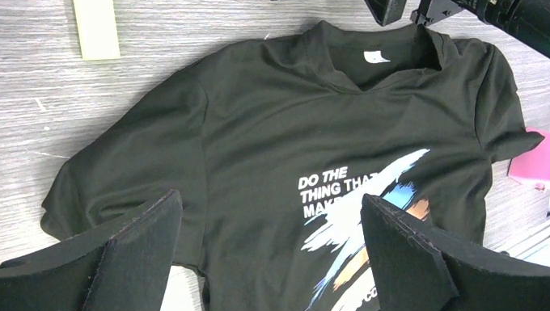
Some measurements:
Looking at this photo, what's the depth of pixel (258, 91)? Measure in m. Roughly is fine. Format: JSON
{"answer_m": 0.33}
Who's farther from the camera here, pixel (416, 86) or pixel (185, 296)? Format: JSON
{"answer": "pixel (416, 86)"}
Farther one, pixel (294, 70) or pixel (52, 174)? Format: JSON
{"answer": "pixel (294, 70)"}
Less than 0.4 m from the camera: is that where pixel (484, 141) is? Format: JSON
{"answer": false}
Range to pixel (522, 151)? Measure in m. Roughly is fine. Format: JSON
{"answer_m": 0.55}
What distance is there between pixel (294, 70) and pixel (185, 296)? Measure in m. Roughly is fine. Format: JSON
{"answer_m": 0.25}
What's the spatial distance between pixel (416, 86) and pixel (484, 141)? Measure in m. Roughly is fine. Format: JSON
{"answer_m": 0.18}
